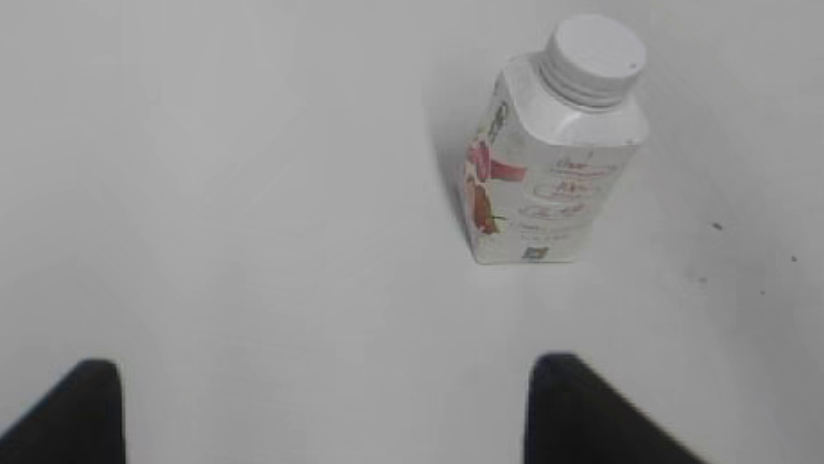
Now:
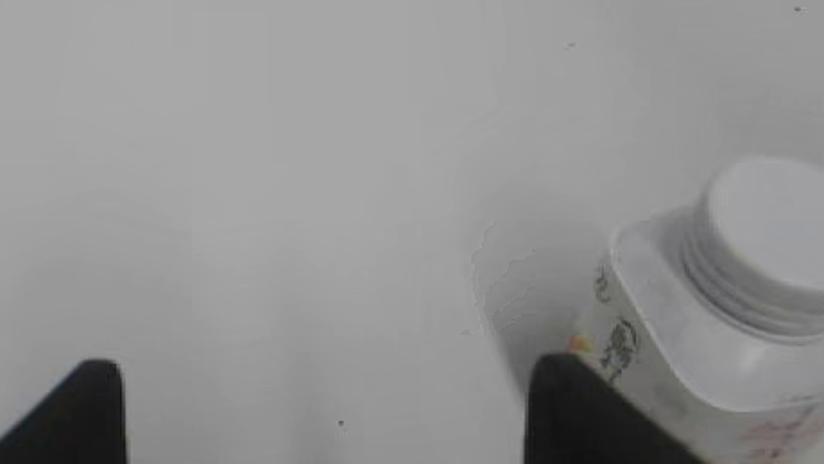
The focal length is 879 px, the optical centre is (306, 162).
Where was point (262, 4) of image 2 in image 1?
out of view
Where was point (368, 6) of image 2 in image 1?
out of view
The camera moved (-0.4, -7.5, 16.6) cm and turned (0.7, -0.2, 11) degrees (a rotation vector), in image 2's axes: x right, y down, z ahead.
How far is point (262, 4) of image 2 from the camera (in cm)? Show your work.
Same point in image 1: out of view, so can't triangulate
Depth by eye ≈ 42.4 cm
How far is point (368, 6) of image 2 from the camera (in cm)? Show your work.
Same point in image 1: out of view, so can't triangulate
Depth by eye ≈ 41.7 cm
